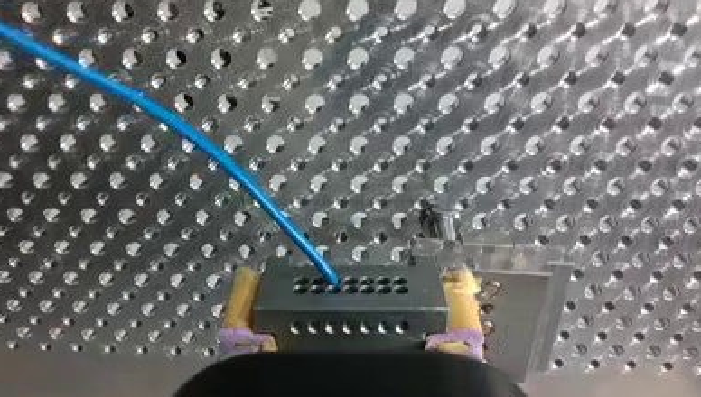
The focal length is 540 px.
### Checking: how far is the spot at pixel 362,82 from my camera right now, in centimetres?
It's roughly 24.3 centimetres from the lens.

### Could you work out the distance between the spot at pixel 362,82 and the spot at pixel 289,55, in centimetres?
It comes to 3.4 centimetres.

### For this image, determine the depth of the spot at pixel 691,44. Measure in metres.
0.229 metres or so.

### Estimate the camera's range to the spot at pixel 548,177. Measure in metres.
Depth: 0.259 metres.

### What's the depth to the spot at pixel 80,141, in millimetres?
That's 262 millimetres.

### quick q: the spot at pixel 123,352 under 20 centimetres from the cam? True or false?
False.

